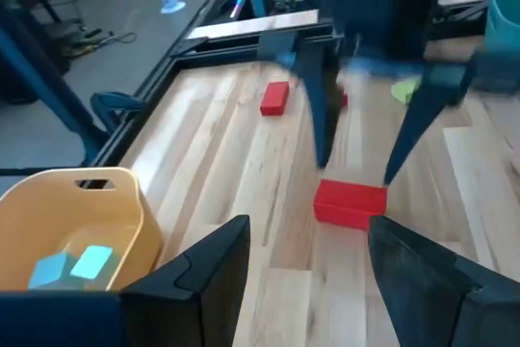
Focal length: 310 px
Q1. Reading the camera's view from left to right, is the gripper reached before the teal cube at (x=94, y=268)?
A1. No

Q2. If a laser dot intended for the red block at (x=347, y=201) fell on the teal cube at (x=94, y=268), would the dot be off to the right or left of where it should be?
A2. Left

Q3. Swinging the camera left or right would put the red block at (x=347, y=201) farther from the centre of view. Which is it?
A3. Left

